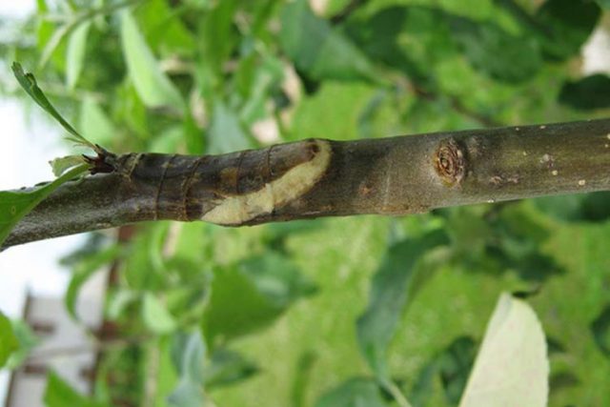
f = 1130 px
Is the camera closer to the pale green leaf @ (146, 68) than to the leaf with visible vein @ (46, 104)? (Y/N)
N
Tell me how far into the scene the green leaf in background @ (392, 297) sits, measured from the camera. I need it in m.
0.424 m, roughly.
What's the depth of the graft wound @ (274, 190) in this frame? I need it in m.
Close to 0.239 m.
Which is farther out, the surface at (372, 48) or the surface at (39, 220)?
The more distant is the surface at (372, 48).
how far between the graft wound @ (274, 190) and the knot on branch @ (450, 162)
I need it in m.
Around 0.039 m, point to point.
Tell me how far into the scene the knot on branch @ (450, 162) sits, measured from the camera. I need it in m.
About 0.222 m from the camera.
